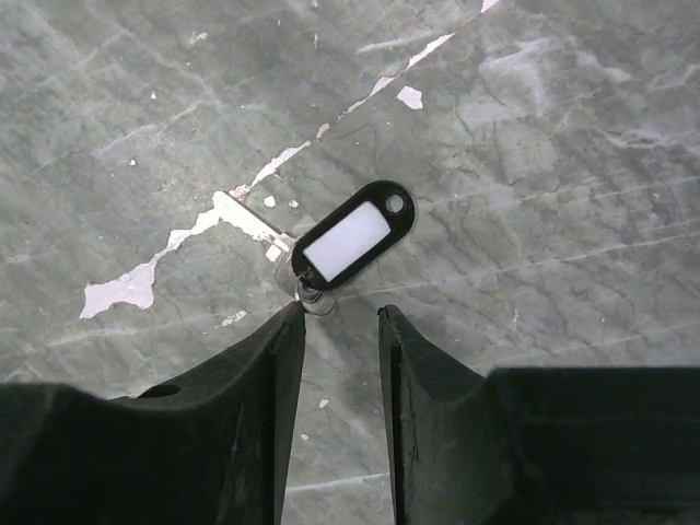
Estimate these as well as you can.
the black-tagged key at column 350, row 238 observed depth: 0.154 m
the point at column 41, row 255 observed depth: 0.166 m
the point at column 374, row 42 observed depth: 0.139 m
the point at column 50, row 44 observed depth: 0.148 m
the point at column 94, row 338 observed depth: 0.172 m
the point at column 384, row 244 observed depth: 0.153 m
